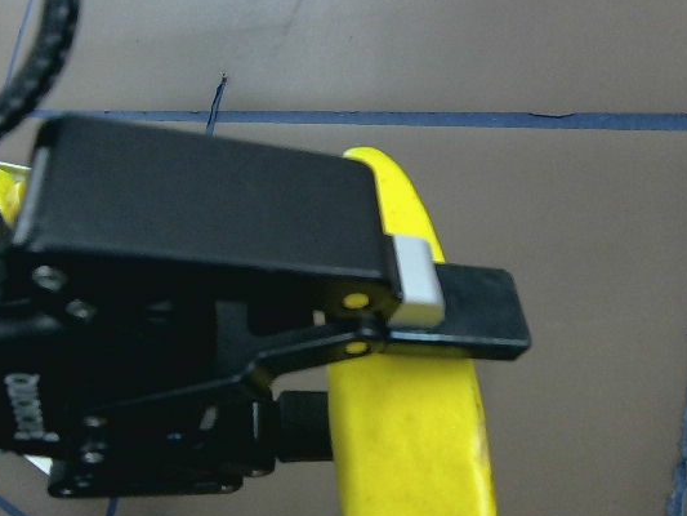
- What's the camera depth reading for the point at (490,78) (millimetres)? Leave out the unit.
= 382
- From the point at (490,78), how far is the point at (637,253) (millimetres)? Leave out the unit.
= 147
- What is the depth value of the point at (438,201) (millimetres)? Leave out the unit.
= 386
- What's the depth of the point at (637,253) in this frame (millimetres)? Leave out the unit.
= 314
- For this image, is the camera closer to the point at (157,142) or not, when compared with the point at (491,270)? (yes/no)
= Yes
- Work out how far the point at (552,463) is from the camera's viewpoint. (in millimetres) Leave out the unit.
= 319
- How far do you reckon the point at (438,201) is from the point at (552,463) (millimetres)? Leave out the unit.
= 169
